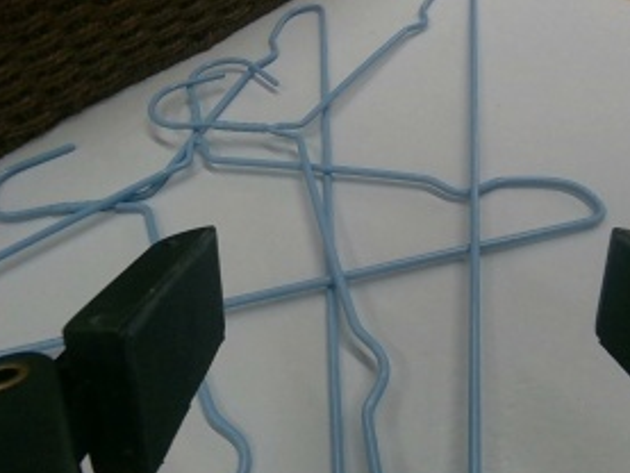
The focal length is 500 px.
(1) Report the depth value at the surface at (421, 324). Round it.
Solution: 21 cm
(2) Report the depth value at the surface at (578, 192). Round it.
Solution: 24 cm
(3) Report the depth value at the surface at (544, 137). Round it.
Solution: 27 cm
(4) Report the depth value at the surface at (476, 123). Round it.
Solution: 29 cm
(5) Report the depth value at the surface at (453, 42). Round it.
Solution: 34 cm
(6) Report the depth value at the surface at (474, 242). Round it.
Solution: 23 cm
